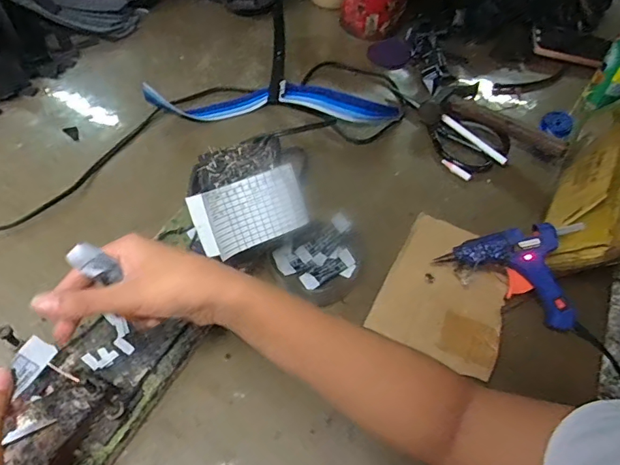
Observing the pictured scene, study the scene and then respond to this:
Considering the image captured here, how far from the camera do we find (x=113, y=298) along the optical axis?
304mm

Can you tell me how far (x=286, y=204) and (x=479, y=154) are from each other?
0.314 metres

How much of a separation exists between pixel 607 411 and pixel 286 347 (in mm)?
209

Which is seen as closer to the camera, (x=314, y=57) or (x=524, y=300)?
(x=524, y=300)

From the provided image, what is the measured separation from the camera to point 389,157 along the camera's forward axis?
63.5 centimetres

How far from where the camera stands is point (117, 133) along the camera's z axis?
2.046 feet

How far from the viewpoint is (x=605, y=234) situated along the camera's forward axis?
463 millimetres

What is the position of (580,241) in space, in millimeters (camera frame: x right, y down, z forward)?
(278, 10, 480)

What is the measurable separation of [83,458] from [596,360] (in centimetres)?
48.5

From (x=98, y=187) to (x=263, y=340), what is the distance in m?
0.348

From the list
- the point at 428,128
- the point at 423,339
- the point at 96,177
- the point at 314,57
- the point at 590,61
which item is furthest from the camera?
the point at 314,57

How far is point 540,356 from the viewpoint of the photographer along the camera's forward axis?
494mm

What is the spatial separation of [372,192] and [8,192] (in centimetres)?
44.1

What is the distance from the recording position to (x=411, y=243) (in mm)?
531

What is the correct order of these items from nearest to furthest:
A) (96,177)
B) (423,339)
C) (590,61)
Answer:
(423,339)
(96,177)
(590,61)

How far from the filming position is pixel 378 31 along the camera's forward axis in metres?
0.763

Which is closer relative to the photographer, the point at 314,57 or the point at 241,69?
the point at 241,69

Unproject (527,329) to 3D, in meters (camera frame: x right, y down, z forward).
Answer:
(0.230, 0.102, 0.495)

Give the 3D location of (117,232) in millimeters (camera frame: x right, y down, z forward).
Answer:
(-223, 0, 540)

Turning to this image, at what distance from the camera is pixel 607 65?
0.672 metres

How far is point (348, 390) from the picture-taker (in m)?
0.355

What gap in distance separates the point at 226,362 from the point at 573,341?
35.1cm

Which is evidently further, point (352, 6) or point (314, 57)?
point (314, 57)
